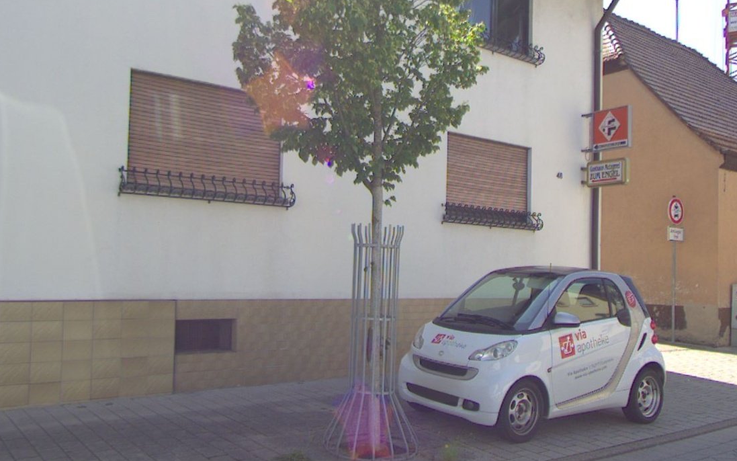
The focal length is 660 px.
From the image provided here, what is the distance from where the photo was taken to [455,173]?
1054cm

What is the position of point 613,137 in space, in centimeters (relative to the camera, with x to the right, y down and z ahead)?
(427, -156, 1176)

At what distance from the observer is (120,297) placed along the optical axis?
7.12 metres

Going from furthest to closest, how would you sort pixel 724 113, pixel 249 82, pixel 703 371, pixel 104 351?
pixel 724 113
pixel 703 371
pixel 104 351
pixel 249 82

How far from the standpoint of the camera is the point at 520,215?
11412 mm

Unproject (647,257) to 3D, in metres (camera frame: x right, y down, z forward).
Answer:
(6.89, 0.65, 16.56)

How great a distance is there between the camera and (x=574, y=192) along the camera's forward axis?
12.2 metres

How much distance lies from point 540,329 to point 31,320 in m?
5.04

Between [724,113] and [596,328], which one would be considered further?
[724,113]

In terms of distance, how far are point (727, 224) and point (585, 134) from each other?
5818 mm

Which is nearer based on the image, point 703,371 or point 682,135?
point 703,371

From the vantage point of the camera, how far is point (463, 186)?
10.7 metres

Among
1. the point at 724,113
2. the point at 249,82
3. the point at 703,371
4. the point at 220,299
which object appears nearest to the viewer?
the point at 249,82

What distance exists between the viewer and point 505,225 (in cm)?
1106

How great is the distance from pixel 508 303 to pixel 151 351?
4157 mm

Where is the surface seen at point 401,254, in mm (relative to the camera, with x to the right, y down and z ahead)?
(471, 332, 9690)

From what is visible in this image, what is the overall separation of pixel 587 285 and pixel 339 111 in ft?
11.1

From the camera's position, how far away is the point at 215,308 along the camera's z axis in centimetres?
788

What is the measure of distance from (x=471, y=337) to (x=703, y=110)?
47.9 ft

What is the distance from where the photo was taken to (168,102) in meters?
7.71

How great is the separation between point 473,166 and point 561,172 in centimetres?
215

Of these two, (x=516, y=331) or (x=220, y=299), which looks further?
(x=220, y=299)

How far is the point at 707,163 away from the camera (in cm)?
1552
